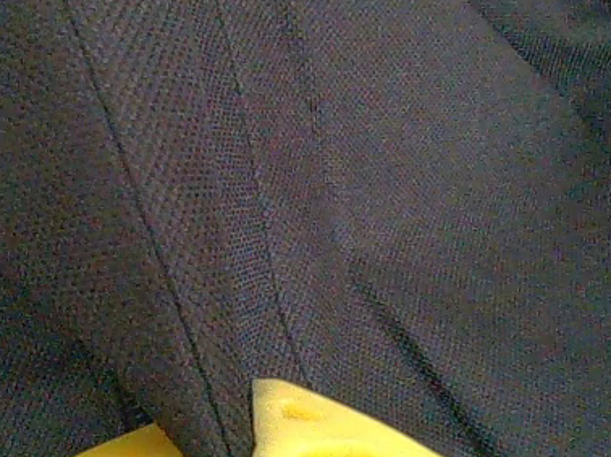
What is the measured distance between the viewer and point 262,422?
3.18 inches

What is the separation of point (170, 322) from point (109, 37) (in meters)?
0.035

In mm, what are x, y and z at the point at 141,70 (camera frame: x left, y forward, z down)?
(20, 75, -19)

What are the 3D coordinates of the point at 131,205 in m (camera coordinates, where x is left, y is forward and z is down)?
(0.020, 0.072, -0.003)

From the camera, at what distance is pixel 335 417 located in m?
0.082

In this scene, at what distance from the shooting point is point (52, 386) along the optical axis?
0.101m

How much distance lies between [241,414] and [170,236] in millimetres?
25

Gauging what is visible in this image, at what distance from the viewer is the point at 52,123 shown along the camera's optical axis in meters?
0.072

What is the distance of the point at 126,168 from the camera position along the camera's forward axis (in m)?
0.072

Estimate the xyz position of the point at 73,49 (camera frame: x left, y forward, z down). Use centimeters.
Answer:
(2.7, 7.0, -2.1)

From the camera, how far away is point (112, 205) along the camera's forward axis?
0.073 m

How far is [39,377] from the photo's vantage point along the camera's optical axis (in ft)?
0.330

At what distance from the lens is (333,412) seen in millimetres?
84

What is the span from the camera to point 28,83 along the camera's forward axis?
7.1cm
